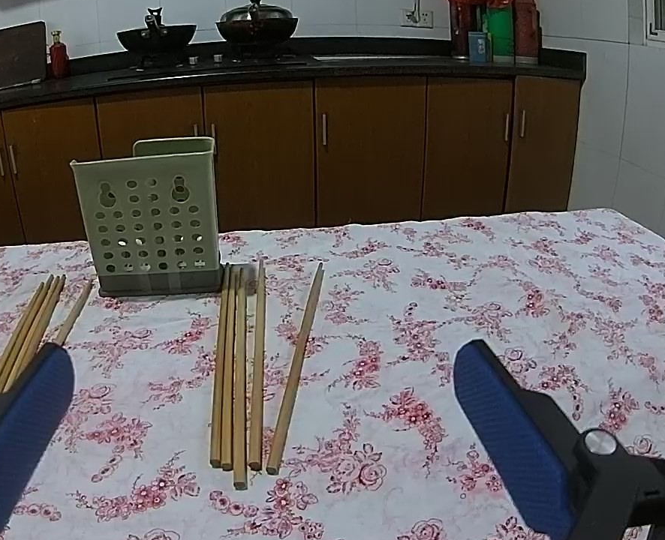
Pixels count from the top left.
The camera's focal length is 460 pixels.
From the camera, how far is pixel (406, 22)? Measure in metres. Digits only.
1.979

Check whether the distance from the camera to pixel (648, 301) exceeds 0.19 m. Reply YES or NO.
YES

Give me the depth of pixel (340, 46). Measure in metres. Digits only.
1.975

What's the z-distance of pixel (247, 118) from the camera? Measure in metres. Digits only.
1.507

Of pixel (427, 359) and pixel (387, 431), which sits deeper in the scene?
pixel (427, 359)

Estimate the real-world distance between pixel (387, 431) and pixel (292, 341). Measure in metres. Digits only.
0.125

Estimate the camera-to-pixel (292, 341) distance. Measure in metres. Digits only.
0.388

